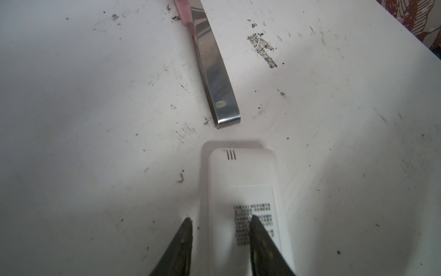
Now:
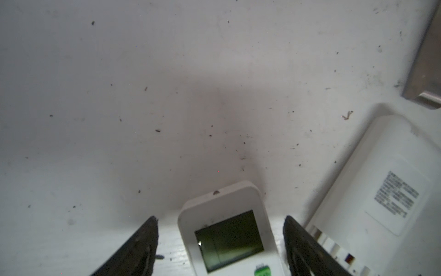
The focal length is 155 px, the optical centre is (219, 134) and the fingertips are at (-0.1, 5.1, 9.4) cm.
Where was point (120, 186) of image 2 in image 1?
out of view
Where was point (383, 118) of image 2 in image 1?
[210, 158]
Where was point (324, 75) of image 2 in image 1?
[136, 162]
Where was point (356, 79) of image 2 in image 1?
[168, 142]
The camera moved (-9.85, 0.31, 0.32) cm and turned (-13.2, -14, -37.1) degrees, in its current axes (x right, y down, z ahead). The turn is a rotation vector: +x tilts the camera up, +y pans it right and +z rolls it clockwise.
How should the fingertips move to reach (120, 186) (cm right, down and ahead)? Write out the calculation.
Match in image 1: out of view, so can't triangulate
Depth ≈ 10.6 cm
Right of the camera ≈ -6.8 cm
Down from the camera ≈ 3.3 cm
From the fingertips = (right, down, depth) − fingertips = (-6.8, 3.3, 10.6) − (-0.1, 5.1, 9.4) = (-6.7, -1.8, 1.2) cm
Between the fingers? no
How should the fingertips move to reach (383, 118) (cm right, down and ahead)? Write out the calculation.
Match in image 1: (210, 158)
Lens distortion: small
Corrected for the turn = (210, 158) rotated by (13.2, 14, 37.1) degrees = (244, 126)
Disparity in x = 244 − 383 = -139 px
Pixels from centre = 244 − 219 = 25 px
Depth = (focal length × move right − pixels from centre × move ahead) ÷ disparity = (155 × (-9.85) − 25 × 0.32) ÷ (-139) = (-1526.75 − 8) ÷ (-139) = -1534.75 ÷ (-139) = 11.0 cm
Right of the camera = (x − centre x) × depth ÷ focal length = (383 − 219) × 11.0 ÷ 155 = 11.6 cm
Down from the camera = (y − centre y) × depth ÷ focal length = (118 − 134) × 11.0 ÷ 155 = -1.1 cm
From the fingertips = (right, down, depth) − fingertips = (11.6, -1.1, 11.0) − (-0.1, 5.1, 9.4) = (11.7, -6.2, 1.6) cm
Between the fingers? no
